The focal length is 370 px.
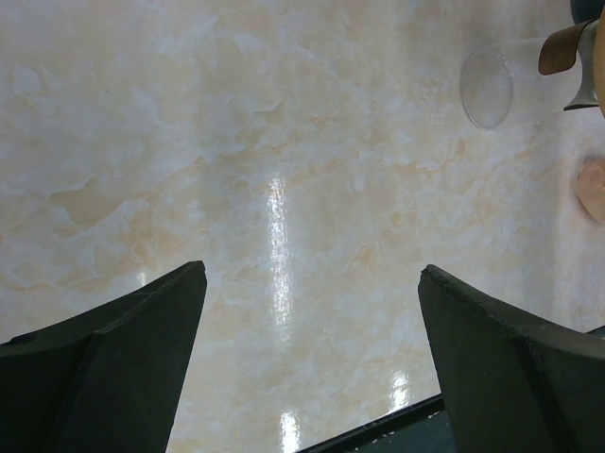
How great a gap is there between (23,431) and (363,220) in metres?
0.303

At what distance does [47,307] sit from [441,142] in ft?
1.200

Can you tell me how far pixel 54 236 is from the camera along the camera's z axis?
0.774 ft

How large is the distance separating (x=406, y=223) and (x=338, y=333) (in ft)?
0.418

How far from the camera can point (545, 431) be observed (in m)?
0.069

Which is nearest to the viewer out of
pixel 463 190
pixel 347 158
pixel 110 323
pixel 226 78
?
pixel 110 323

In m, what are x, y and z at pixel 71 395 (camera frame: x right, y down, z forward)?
(-0.044, 0.032, 0.069)

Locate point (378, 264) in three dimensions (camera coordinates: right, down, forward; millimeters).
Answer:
(69, 36, 359)

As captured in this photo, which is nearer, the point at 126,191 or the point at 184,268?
the point at 184,268

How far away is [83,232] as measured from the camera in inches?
9.57

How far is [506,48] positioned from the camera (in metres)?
0.406

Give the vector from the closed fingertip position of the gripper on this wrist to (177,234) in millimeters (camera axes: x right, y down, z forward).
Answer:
(-96, -14, 121)

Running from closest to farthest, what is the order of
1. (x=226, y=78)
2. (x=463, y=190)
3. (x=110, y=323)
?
(x=110, y=323) < (x=226, y=78) < (x=463, y=190)

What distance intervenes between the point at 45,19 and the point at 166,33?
0.069 meters

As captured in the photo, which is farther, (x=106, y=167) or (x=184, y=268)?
(x=106, y=167)

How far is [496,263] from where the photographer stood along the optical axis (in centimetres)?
44.0

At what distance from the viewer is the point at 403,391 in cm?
39.3

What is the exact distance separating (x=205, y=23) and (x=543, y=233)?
46.2 cm

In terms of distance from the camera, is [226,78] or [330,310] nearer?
[226,78]

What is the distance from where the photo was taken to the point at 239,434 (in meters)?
0.312

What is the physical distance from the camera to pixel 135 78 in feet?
0.809

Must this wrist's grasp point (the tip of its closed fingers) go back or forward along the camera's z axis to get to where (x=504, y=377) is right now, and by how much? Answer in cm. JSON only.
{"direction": "back", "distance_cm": 6.7}

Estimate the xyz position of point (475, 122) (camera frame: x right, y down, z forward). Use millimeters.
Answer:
(181, -113, 395)

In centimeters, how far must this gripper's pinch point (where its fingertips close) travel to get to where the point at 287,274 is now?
16.8

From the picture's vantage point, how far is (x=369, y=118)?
0.335m

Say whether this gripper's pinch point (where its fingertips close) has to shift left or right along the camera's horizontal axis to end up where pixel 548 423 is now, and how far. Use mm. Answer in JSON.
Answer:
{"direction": "right", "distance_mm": 44}

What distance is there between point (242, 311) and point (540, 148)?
41.0 centimetres
